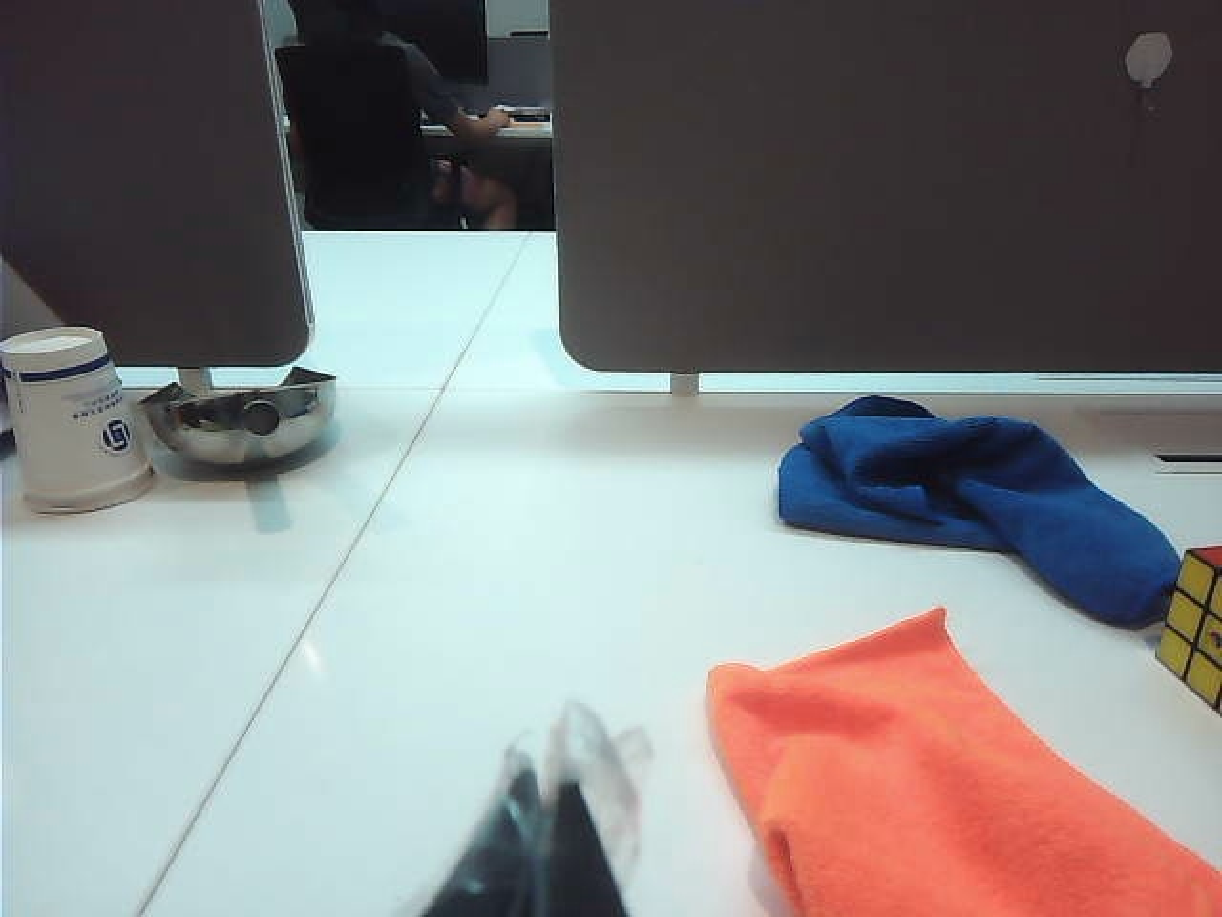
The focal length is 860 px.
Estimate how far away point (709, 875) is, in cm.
29.0
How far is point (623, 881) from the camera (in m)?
0.288
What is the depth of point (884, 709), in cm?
33.8
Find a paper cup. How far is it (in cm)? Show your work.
Pixel: (75, 419)
Endpoints: (61, 328), (91, 511)
Size in the image = √((91 − 61)² + (511 − 328)²) = 185 px
Actual size ≈ 11.2 cm
Depth = focal length × actual size / size in the image = 860 × 11.2 / 185 = 52.1 cm
